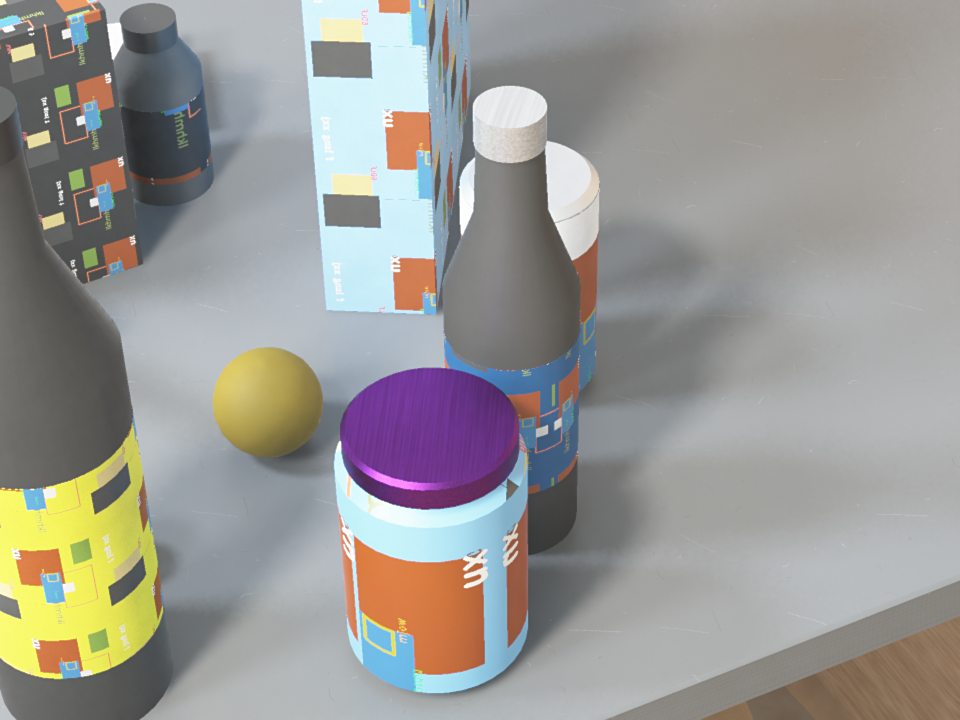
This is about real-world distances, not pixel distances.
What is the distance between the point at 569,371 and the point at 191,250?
0.31 meters

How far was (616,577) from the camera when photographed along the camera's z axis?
101.1cm

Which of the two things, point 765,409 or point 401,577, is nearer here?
point 401,577

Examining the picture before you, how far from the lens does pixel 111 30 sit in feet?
4.30

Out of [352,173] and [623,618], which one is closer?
[623,618]

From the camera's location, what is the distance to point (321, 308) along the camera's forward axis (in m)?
1.16

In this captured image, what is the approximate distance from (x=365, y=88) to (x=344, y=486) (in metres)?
0.24

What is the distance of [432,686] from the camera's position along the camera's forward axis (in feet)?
3.12

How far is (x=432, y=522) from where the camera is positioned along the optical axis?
88.7 centimetres

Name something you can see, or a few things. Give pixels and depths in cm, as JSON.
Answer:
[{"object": "bottle", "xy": [520, 302], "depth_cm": 92.7}, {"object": "jar", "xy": [433, 529], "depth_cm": 88.7}]

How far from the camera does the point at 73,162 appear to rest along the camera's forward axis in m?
1.13

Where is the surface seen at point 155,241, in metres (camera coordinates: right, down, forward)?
(-0.177, -0.065, 1.205)

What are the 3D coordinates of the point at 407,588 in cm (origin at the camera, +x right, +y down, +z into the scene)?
(-3.0, 9.4, 91.2)

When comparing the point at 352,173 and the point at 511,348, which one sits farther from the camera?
the point at 352,173

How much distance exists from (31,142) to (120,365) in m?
0.29

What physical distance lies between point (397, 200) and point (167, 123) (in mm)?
162

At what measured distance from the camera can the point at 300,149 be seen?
4.160 feet

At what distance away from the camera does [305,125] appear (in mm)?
1286
